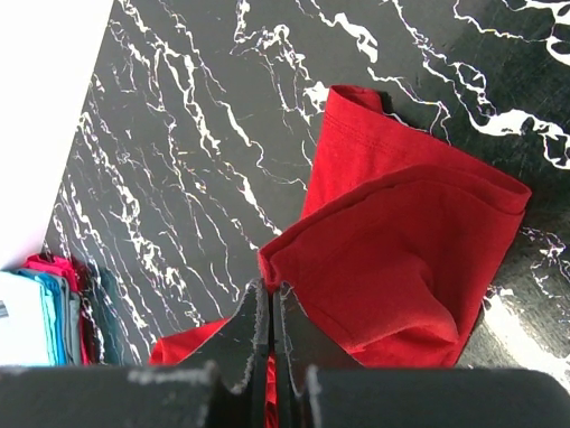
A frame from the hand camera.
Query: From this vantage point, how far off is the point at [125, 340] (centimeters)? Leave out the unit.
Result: 67.2
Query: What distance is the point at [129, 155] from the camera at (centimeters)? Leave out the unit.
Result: 59.1
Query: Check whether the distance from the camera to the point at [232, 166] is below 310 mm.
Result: no
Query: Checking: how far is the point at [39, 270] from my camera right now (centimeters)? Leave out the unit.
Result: 82.4
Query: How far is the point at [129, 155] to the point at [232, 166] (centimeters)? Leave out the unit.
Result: 21.5
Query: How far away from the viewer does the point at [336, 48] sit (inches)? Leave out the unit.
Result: 13.6
